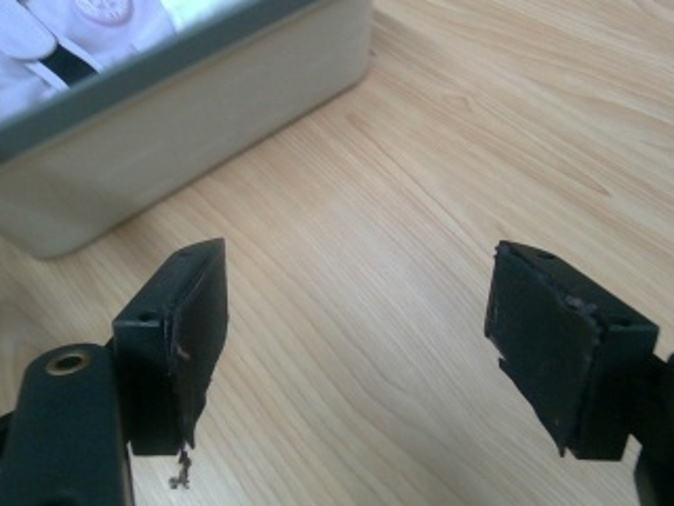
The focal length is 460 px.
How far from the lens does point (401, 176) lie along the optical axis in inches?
10.32

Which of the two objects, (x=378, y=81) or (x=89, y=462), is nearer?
(x=89, y=462)

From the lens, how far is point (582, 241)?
0.233 metres

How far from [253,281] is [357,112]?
13.2cm

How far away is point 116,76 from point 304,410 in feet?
0.532

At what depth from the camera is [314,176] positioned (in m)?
0.266

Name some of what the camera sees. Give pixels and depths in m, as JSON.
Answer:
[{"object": "bin", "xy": [173, 117], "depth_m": 0.223}]

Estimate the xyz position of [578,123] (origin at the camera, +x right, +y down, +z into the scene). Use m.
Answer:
(0.142, -0.077, 0.277)

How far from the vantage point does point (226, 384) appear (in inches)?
7.99

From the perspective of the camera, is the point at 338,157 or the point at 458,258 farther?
the point at 338,157

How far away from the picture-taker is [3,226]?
0.207m

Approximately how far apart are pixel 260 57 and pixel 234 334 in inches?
5.52

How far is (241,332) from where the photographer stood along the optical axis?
8.51 inches

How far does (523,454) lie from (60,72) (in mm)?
269

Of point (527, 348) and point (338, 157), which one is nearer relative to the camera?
point (527, 348)

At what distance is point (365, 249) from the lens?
0.778ft

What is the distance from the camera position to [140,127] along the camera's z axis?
0.214 meters

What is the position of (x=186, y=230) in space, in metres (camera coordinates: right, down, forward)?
(-0.084, -0.012, 0.249)
